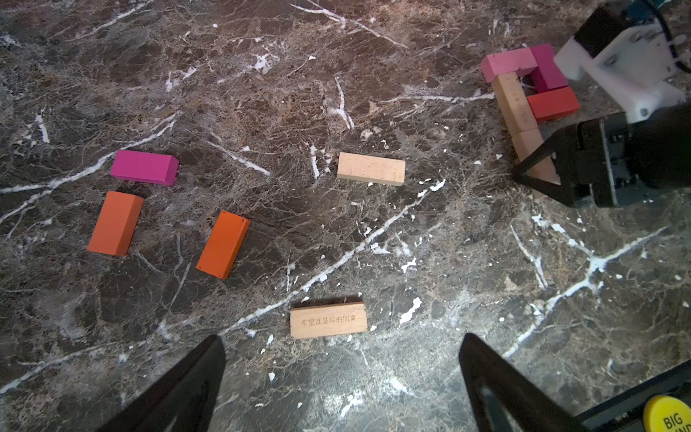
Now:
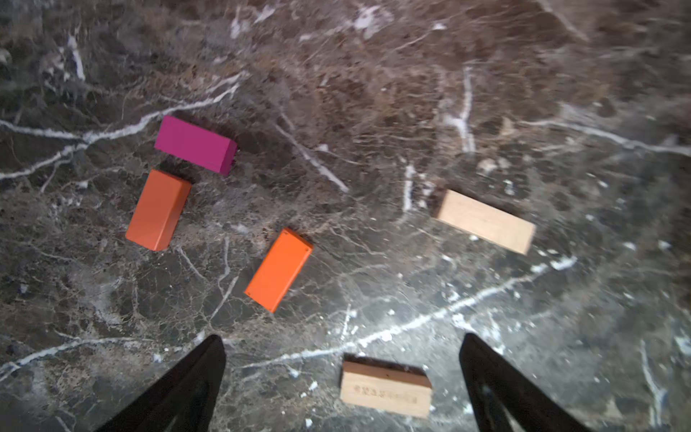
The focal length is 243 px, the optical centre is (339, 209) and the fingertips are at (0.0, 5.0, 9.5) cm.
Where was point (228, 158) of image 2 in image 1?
[172, 170]
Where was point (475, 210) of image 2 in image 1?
[360, 160]
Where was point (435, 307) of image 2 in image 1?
[355, 242]
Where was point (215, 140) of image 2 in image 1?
[159, 158]
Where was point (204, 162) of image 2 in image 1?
[152, 177]
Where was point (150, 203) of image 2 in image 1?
[108, 217]
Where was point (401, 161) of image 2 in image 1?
[305, 144]
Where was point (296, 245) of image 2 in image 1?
[234, 219]
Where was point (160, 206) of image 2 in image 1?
[117, 217]
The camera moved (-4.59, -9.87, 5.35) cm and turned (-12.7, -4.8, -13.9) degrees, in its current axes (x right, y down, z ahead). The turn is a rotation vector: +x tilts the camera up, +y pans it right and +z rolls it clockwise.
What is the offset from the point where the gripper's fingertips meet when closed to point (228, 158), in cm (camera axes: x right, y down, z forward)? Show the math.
Match in image 1: (172, 170)
Lens distortion: small
Without the rotation = (172, 170) rotated by (12.7, 4.8, 13.9) degrees = (209, 77)
Shift in y = 77 - 158 = -81 px
Pixels from centre = 77 - 209 = -132 px
Depth = (focal length × move down - pixels from centre × move ahead) / shift = (243 × (-9.87) - (-132) × 5.35) / (-81) = (-2398.41 - (-706.2)) / (-81) = -1692.21 / (-81) = 20.9 cm
Right of the camera ≈ -9.5 cm
Down from the camera ≈ -4.2 cm
From the fingertips = (right, down, depth) - fingertips = (-9.5, -4.2, 20.9) - (0.0, 5.0, 9.5) = (-9.5, -9.2, 11.4) cm
If I closed now, would that point be between the fingertips? no
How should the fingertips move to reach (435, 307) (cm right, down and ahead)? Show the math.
Match in image 1: (355, 242)
Lens distortion: small
Without the rotation = (355, 242) rotated by (12.7, 4.8, 13.9) degrees = (373, 194)
Shift in y = 194 - 307 = -113 px
Pixels from centre = 194 - 209 = -15 px
Depth = (focal length × move down - pixels from centre × move ahead) / shift = (243 × (-9.87) - (-15) × 5.35) / (-113) = (-2398.41 - (-80.25)) / (-113) = -2318.16 / (-113) = 20.5 cm
Right of the camera ≈ 8.1 cm
Down from the camera ≈ 7.7 cm
From the fingertips = (right, down, depth) - fingertips = (8.1, 7.7, 20.5) - (0.0, 5.0, 9.5) = (8.1, 2.7, 11.0) cm
If I closed now, would that point be between the fingertips? no
